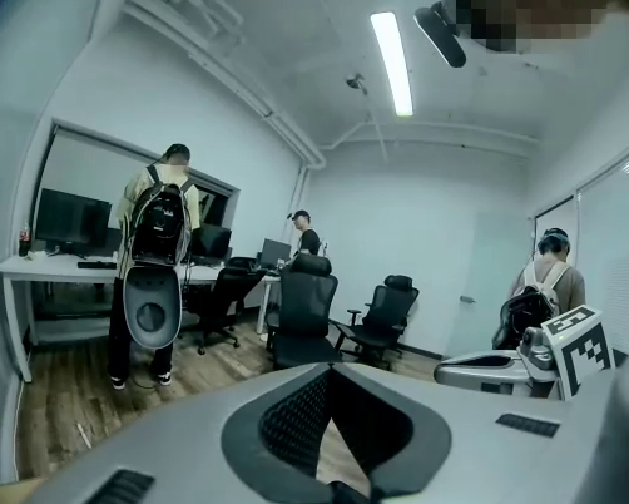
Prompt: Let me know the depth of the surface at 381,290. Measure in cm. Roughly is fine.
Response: approx. 235 cm

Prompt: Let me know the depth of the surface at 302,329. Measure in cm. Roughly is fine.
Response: approx. 156 cm

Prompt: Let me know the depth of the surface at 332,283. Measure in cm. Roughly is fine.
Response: approx. 173 cm

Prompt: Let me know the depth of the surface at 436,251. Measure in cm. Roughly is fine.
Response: approx. 248 cm

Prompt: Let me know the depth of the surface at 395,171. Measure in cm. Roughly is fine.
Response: approx. 299 cm

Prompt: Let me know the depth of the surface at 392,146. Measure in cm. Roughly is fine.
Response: approx. 307 cm

